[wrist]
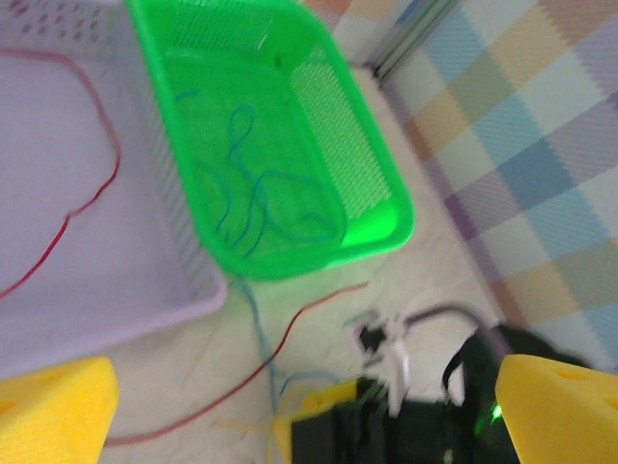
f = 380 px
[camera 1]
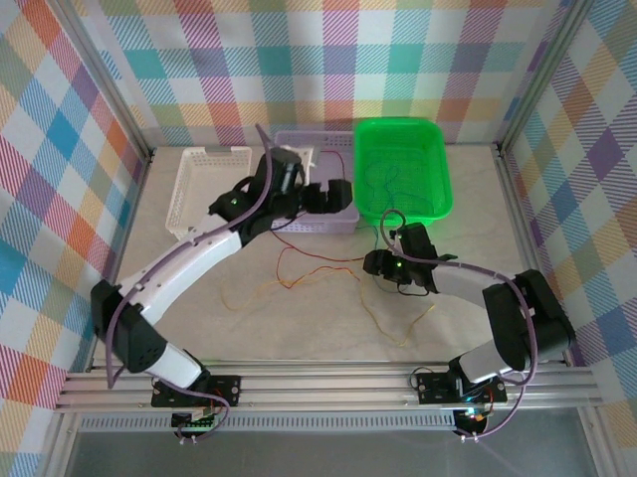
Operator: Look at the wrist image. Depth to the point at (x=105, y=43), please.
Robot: 16.3 inches.
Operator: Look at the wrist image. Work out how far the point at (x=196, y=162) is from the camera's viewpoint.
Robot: 17.3 inches.
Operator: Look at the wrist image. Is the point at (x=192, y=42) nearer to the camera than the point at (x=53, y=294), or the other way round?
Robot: The point at (x=53, y=294).
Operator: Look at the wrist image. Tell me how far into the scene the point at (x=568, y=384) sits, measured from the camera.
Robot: 2.9 inches.
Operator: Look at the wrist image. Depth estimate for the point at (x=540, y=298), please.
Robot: 24.7 inches.
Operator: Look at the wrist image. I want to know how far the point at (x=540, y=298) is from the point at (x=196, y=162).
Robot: 23.0 inches.
